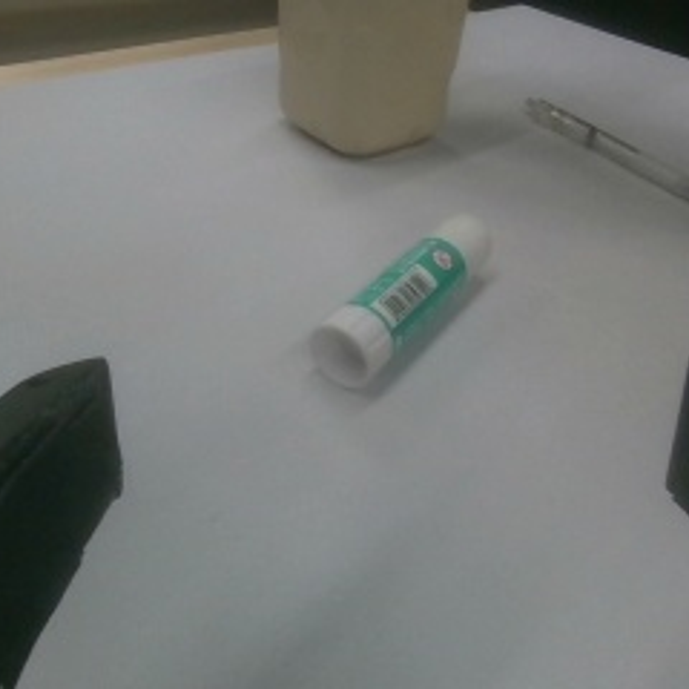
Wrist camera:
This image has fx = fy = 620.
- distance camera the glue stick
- Approx. 20.9 cm
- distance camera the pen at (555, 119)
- Approx. 40.0 cm
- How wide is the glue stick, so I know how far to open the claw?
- Approx. 2.4 cm
